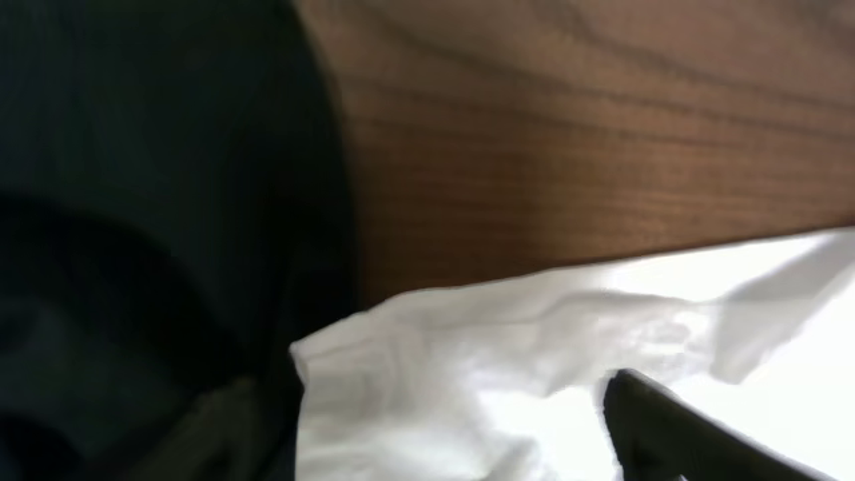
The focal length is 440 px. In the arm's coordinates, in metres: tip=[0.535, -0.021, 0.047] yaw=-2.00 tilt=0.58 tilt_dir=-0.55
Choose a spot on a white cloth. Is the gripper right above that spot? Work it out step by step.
White cloth: at (452, 378)
Where the gripper would land: (415, 360)
Offset right in the image ≈ 0.013 m
Offset up in the image ≈ -0.006 m
Image right, in the arm's axes = (cos(yaw), sin(yaw)) = (cos(-2.00), sin(-2.00)) = (-0.416, -0.909)
Image up, in the arm's axes = (-sin(yaw), cos(yaw)) = (0.909, -0.416)
Move = offset right × image right + offset up × image up = 0.013 × (-0.416, -0.909) + (-0.006) × (0.909, -0.416) = (-0.011, -0.009) m
New position = tip + move = (0.535, -0.021) + (-0.011, -0.009) = (0.524, -0.030) m
Distance to move = √((-0.011)² + (-0.009)²) = 0.014 m
Lined up (within 0.02 m)? 0.014 < 0.02, so yes
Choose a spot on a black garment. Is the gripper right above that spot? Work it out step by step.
Black garment: at (177, 222)
Where the gripper would land: (415, 360)
Offset right in the image ≈ -0.072 m
Offset up in the image ≈ 0.042 m
Image right, in the arm's axes = (cos(yaw), sin(yaw)) = (cos(-2.00), sin(-2.00)) = (-0.416, -0.909)
Image up, in the arm's axes = (-sin(yaw), cos(yaw)) = (0.909, -0.416)
Move = offset right × image right + offset up × image up = -0.072 × (-0.416, -0.909) + 0.042 × (0.909, -0.416) = (0.068, 0.048) m
New position = tip + move = (0.535, -0.021) + (0.068, 0.048) = (0.603, 0.027) m
Distance to move = √(0.068² + 0.048²) = 0.083 m
Lined up (within 0.02 m)? 0.083 ≥ 0.02, so no
